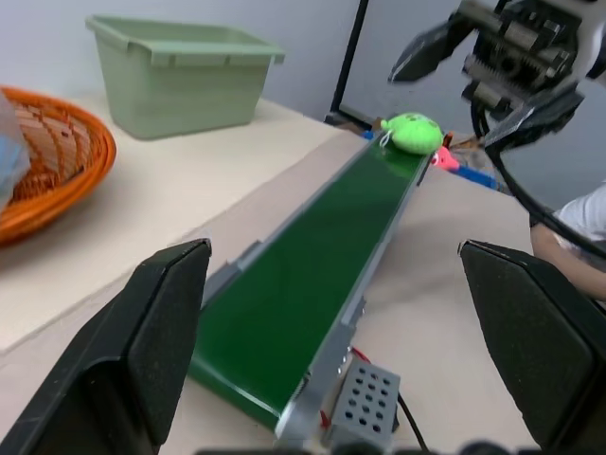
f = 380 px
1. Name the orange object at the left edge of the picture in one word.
Basket
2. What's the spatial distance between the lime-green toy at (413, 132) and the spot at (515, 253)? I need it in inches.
17.9 inches
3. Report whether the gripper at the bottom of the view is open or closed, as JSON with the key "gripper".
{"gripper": "open"}
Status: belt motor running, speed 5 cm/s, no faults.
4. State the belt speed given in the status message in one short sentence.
The belt speed is 5 cm/s.
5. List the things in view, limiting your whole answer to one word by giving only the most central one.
Conveyor
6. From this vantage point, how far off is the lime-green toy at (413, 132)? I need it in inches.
19.8 inches
